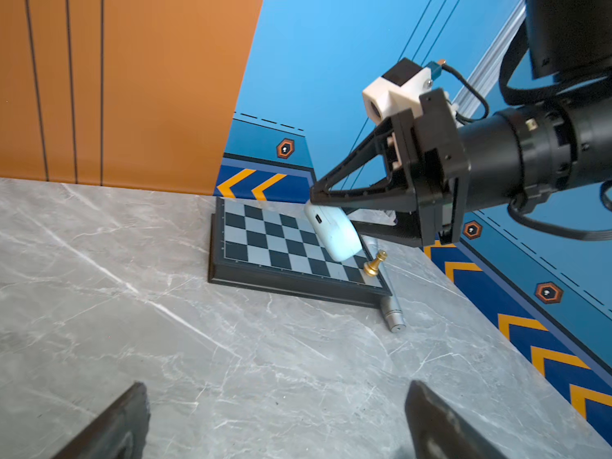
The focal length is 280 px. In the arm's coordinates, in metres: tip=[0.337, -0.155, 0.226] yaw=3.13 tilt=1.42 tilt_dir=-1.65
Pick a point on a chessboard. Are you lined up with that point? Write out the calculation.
Chessboard: pixel (267, 253)
Going straight down, the gripper lands: below the picture
Gap right in the picture ≈ 0.056 m
Gap up in the picture ≈ 0.296 m
Picture right, in the arm's axes = (cos(yaw), sin(yaw)) = (cos(3.13), sin(3.13)) = (-1.000, 0.012)
Picture up, in the arm's axes = (-sin(yaw), cos(yaw)) = (-0.012, -1.000)
Move = gap right × picture right + gap up × picture up = 0.056 × (-1.000, 0.012) + 0.296 × (-0.012, -1.000) = (-0.060, -0.295) m
New position = tip + move = (0.337, -0.155) + (-0.060, -0.295) = (0.277, -0.450) m
Length of the move = √((-0.060)² + (-0.295)²) = 0.301 m
Lined up (within 0.02 m)? 0.301 ≥ 0.02, so no
